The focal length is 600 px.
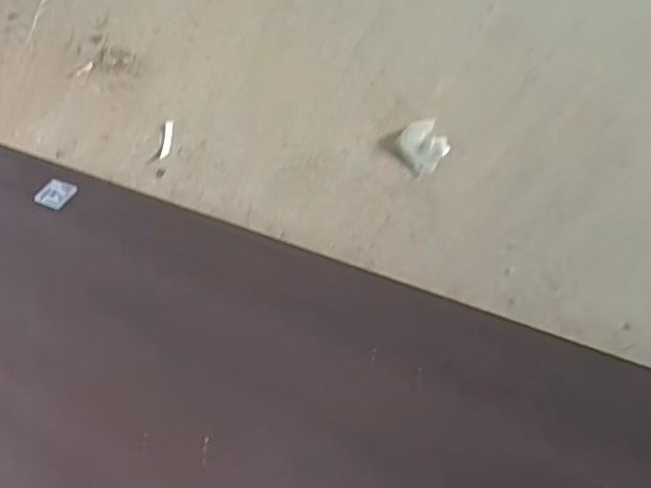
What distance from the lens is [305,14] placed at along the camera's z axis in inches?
64.49

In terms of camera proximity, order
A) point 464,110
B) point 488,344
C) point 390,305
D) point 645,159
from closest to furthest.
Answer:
point 488,344 < point 390,305 < point 645,159 < point 464,110

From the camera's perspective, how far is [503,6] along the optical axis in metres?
1.606

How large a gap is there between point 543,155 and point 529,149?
3.5 cm

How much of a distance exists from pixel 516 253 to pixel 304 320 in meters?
0.698

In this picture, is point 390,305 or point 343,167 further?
point 343,167

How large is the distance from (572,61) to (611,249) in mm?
478

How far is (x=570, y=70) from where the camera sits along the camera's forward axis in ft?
4.614

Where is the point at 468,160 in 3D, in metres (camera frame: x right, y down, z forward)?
(0.315, -0.183, 1.328)

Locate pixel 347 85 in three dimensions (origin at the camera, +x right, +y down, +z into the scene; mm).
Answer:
(56, -395, 1503)

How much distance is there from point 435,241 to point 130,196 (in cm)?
65.9

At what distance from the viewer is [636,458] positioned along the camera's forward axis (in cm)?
42.0

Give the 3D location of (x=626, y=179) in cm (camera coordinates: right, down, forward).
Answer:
(63.0, -13.5, 126.3)

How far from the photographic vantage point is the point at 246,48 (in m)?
1.565

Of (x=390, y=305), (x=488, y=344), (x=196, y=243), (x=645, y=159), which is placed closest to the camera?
(x=488, y=344)

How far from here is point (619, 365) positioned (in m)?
0.473

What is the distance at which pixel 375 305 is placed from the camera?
61.1 centimetres

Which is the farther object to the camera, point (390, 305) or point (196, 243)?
point (196, 243)

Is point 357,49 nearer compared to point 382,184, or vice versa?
point 382,184

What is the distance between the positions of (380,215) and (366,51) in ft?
1.742

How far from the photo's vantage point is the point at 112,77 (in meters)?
1.499

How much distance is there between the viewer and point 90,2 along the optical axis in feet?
5.358

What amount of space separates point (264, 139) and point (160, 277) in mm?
739
